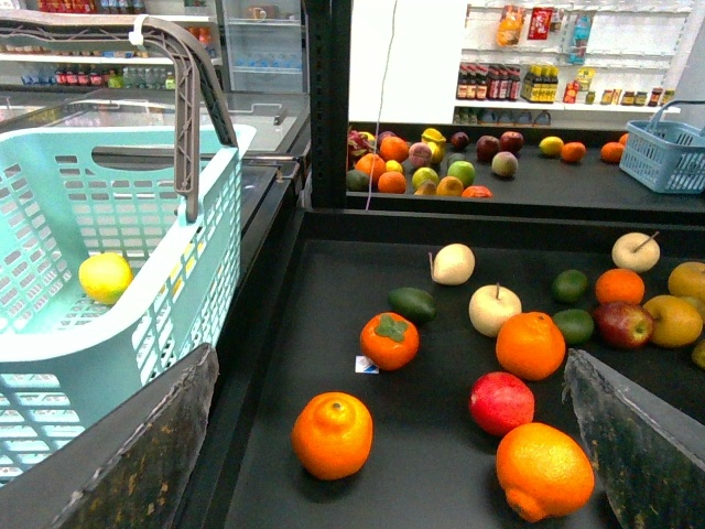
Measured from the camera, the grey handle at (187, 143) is 11.1 inches away.
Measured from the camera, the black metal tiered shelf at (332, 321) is 29.3 inches away.
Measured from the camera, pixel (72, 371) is 8.1 inches away.
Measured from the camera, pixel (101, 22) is 11.0 inches away.
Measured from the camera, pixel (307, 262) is 35.7 inches away.
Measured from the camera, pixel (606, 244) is 37.8 inches away.
